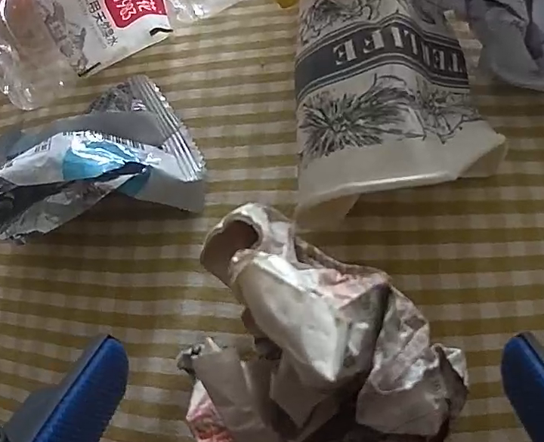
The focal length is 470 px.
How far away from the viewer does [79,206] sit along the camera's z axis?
0.490 feet

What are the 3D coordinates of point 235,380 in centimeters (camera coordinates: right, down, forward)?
(-0.9, 3.8, 10.6)

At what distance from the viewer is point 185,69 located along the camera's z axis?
0.201 m

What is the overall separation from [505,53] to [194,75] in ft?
0.427

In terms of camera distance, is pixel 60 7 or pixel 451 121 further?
pixel 60 7

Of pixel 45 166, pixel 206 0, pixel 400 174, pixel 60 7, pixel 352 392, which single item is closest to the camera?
pixel 352 392

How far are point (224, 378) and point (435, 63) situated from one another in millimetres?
116

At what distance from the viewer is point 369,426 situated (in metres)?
0.096

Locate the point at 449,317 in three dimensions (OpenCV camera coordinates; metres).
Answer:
(0.055, 0.031, 0.135)

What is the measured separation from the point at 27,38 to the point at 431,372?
7.67 inches

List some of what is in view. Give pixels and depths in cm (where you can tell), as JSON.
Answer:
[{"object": "silver wrapper", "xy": [84, 175], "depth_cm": 14.4}, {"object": "crumpled brownish paper wad", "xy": [326, 383], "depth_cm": 9.0}, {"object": "crushed clear bottle", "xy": [106, 28]}, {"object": "squashed paper cup", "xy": [378, 103], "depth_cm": 12.1}]

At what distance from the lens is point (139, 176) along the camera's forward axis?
0.506ft

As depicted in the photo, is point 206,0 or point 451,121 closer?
point 451,121

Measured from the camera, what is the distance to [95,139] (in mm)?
155

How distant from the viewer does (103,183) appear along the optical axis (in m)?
0.148

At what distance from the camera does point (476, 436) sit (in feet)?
0.390

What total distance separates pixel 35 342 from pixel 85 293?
3.1cm

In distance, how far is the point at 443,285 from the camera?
140mm
